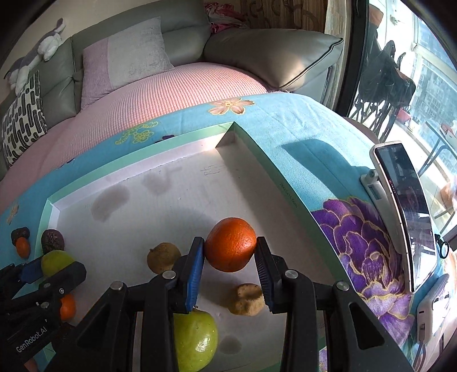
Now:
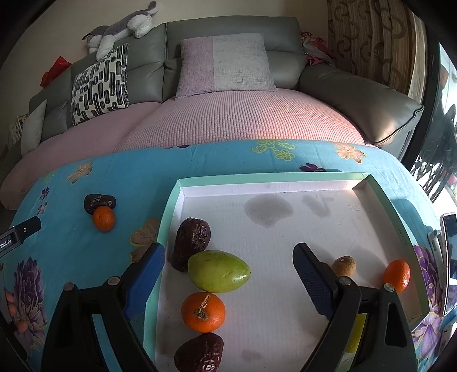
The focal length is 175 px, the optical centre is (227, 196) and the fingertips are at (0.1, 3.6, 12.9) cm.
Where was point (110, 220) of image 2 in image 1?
[25, 248]
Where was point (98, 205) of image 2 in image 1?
[17, 237]
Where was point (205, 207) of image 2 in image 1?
[68, 216]
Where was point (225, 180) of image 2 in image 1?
[76, 185]
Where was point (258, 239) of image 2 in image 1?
[96, 235]
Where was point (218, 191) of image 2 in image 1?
[76, 198]
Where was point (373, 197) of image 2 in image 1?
[244, 149]
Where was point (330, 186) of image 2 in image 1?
[179, 154]
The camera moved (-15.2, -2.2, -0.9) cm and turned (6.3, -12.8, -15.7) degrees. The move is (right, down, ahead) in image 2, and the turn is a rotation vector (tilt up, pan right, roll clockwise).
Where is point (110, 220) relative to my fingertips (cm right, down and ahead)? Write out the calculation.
In image 1: (25, 248)
Lens distortion: too large to triangulate
Depth by eye ~ 20.0 cm
Right of the camera ~ -16.0 cm
Down from the camera ~ 3.3 cm
Offset = (right, down, depth) - fingertips = (-16.0, 3.3, 20.0) - (0.1, 3.6, 12.9) = (-16.1, -0.3, 7.1) cm
Is that point where the fingertips would close? no
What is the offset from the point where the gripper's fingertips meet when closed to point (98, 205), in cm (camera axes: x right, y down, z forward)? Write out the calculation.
In image 1: (17, 237)
Lens distortion: too large to triangulate
Depth by eye ~ 20.7 cm
Right of the camera ~ -19.0 cm
Down from the camera ~ 1.2 cm
Offset = (right, down, depth) - fingertips = (-19.0, 1.2, 20.7) - (0.1, 3.6, 12.9) = (-19.1, -2.4, 7.8) cm
Is that point where the fingertips would close? no
